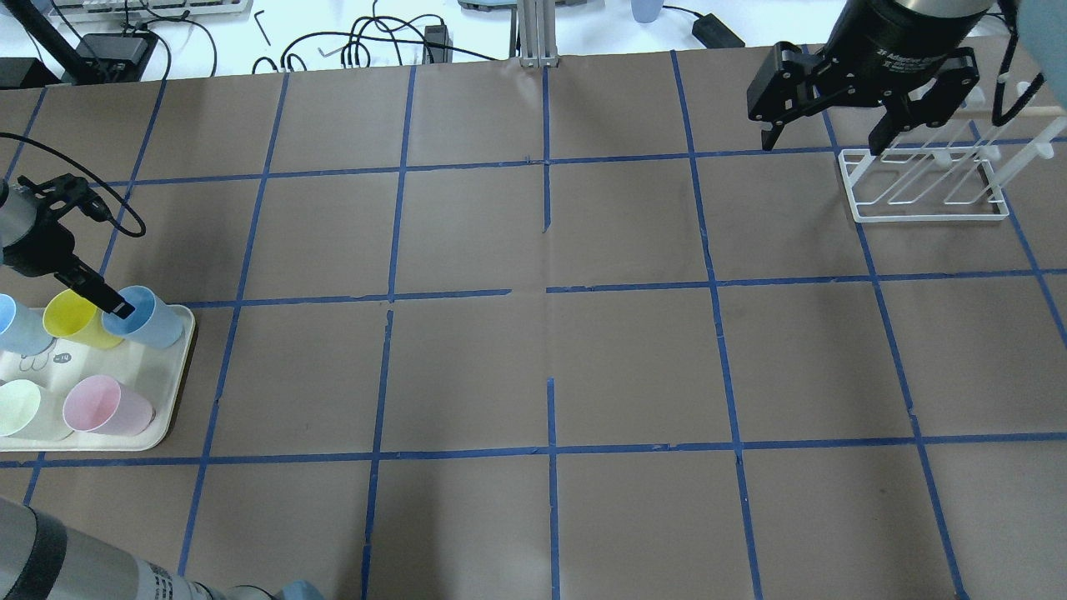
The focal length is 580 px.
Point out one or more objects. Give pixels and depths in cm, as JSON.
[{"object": "pale green plastic cup", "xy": [28, 410], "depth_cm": 79.6}, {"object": "blue cup on desk", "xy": [643, 11], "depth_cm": 118.4}, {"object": "black power adapter", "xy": [708, 30], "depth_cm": 116.8}]
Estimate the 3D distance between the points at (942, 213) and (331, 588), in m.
1.025
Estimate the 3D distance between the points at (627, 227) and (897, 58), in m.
0.559
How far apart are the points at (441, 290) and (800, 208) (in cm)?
57.6
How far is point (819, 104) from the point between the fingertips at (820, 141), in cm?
7.7
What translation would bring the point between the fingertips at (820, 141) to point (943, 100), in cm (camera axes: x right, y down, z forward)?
5.4, -1.0, -7.6
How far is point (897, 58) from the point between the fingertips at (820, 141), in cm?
14.2
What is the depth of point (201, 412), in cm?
83.3
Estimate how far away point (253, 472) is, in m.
0.797
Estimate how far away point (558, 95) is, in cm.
103.8
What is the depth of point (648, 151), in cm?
98.0
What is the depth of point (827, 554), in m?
0.716
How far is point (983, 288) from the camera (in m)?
0.848
